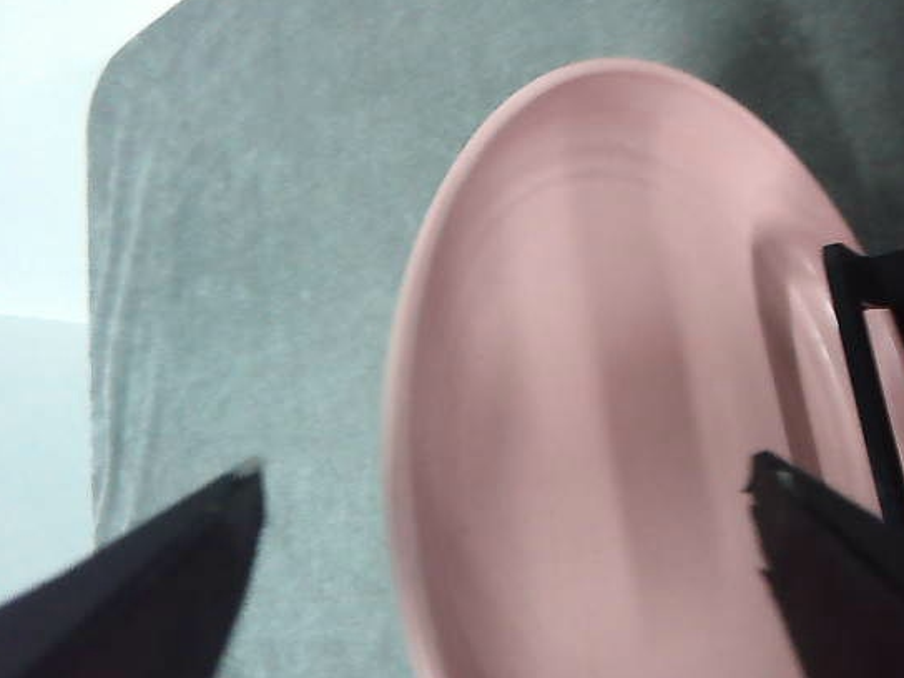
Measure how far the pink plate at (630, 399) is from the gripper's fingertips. 8 cm
